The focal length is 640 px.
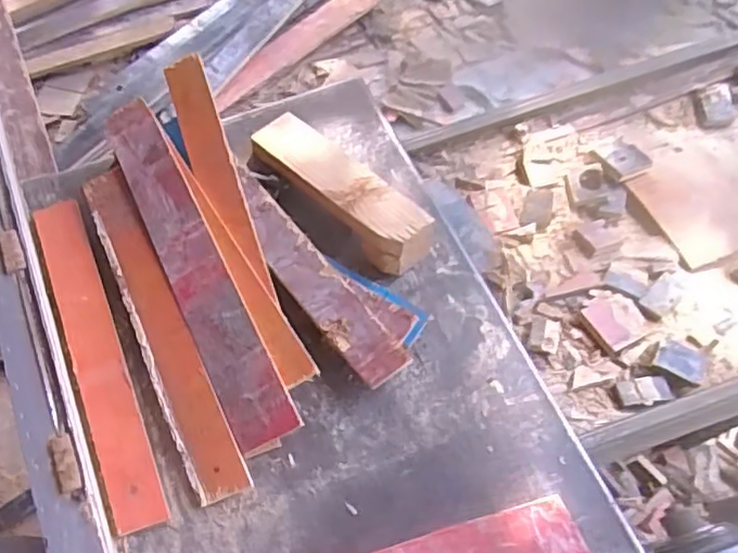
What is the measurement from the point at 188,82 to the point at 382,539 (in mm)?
623

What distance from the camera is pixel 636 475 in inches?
50.09

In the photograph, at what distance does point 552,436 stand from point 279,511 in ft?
1.02

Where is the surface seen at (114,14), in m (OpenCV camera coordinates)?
(-0.811, -0.824, 2.060)

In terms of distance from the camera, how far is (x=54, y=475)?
587 mm

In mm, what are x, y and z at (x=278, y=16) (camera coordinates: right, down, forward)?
(-283, -747, 2010)

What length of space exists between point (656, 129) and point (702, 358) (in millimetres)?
375

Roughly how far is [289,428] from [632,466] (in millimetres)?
846

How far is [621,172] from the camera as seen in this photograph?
41.05 inches

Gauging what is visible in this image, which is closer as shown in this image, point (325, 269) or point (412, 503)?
point (412, 503)

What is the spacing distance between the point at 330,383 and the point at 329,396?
0.02 metres

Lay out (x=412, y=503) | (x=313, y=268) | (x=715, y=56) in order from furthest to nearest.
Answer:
(x=715, y=56) → (x=313, y=268) → (x=412, y=503)

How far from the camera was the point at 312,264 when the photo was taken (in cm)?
78.6

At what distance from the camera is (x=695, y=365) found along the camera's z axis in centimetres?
89.1

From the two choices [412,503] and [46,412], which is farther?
[412,503]

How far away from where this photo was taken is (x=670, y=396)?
85.1 cm

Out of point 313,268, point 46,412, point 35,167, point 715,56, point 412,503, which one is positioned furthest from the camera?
point 715,56

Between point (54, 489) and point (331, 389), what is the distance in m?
0.33

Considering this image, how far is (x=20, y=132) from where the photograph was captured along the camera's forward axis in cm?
89.4

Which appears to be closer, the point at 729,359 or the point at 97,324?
the point at 97,324

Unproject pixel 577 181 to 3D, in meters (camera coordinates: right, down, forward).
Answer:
(0.283, -0.125, 1.043)

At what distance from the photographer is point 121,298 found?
756 millimetres

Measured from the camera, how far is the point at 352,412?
2.404 ft
